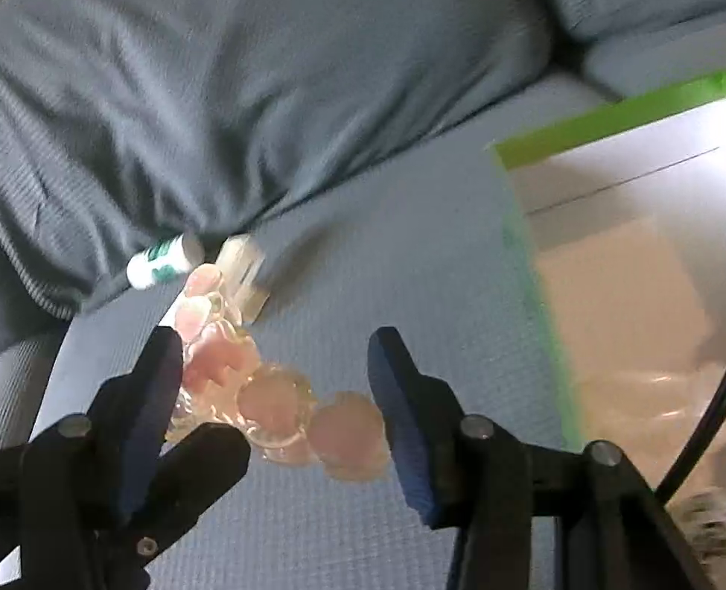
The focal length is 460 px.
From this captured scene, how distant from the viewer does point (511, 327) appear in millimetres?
265

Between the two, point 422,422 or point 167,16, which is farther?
point 167,16

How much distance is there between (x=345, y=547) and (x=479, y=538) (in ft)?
0.628

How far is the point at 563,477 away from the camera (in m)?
0.078

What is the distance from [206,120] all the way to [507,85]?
28.3 centimetres

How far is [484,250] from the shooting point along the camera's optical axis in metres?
0.309

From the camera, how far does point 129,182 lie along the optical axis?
397 mm

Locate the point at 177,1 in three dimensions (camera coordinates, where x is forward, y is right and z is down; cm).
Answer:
(30.0, -14.7, -24.2)

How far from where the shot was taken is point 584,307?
9.75 inches

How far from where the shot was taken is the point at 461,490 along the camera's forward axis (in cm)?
7.5

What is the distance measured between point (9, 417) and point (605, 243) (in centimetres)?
61.8

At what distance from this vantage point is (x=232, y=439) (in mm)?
106

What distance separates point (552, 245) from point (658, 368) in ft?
0.358

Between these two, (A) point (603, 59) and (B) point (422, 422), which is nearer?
(B) point (422, 422)

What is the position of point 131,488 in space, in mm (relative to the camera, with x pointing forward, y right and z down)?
(71, -40, 37)

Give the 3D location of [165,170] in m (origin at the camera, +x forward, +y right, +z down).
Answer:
(0.395, -0.186, -0.116)

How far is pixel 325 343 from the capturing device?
0.318 meters

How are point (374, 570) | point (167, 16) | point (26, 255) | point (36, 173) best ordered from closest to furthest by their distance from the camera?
point (374, 570), point (167, 16), point (36, 173), point (26, 255)

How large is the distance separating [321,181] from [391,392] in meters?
0.347

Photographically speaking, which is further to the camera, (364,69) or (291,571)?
(364,69)

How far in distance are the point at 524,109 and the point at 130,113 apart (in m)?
0.368

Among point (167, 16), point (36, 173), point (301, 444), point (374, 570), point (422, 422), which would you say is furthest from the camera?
point (36, 173)

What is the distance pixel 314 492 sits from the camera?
249mm
